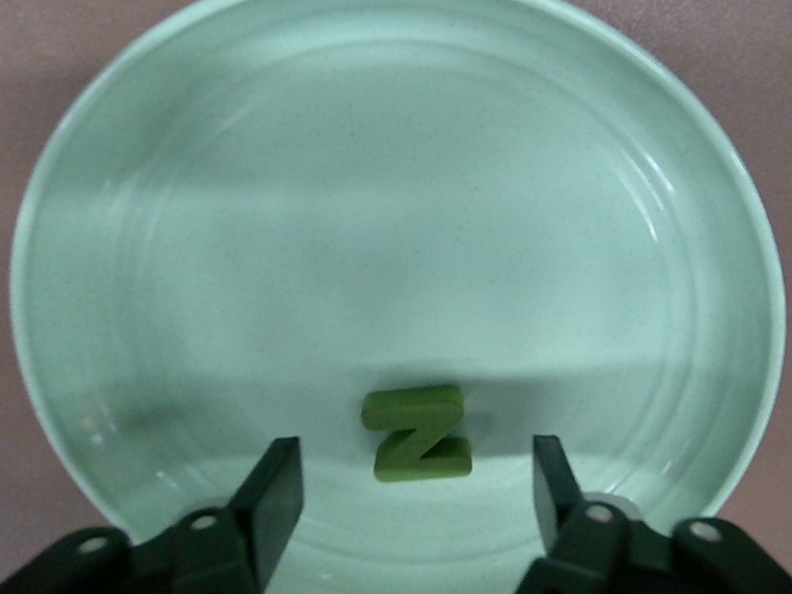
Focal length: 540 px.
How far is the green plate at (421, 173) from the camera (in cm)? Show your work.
Physical size ≈ 18.6 cm
Edges: (11, 278), (781, 278)
Size in the image = 781 - 11 = 770 px
Depth = focal length · physical size / size in the image = 540 · 18.6 / 770 = 13.0 cm
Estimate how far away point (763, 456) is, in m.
0.18
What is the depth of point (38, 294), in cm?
13.6
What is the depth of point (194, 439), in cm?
17.0
